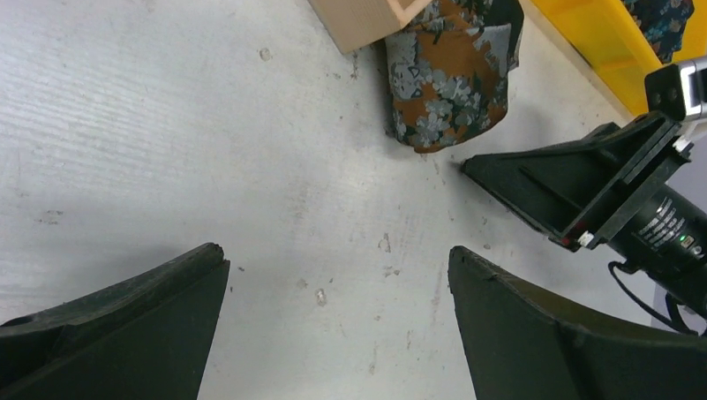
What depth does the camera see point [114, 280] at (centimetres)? Estimated at 16.9 cm.
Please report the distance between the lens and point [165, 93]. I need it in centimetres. Approximately 17.9 cm.
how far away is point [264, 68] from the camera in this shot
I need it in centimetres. The camera is 20.8 cm from point [264, 68].
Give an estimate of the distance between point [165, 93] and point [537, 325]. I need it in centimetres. Just about 17.9 cm.
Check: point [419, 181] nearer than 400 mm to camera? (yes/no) Yes.
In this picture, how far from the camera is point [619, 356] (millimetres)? Roughly 54 mm.
